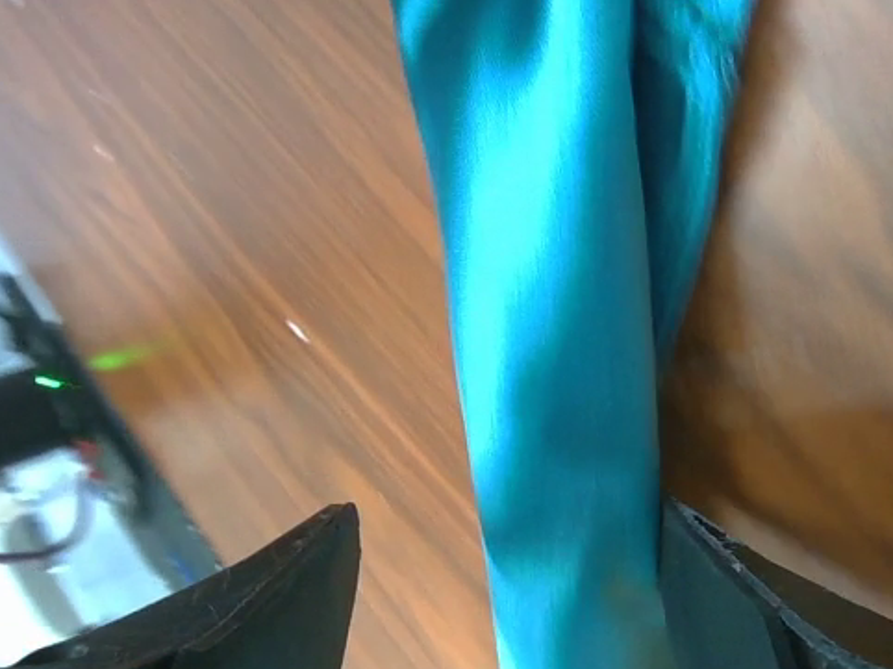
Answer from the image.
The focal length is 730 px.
[request] Does the teal napkin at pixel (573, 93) lie on the left-hand or right-hand side of the gripper?
[reply] right
[request] I want to know how far the teal napkin is from the camera.
[reply] approx. 4.6in
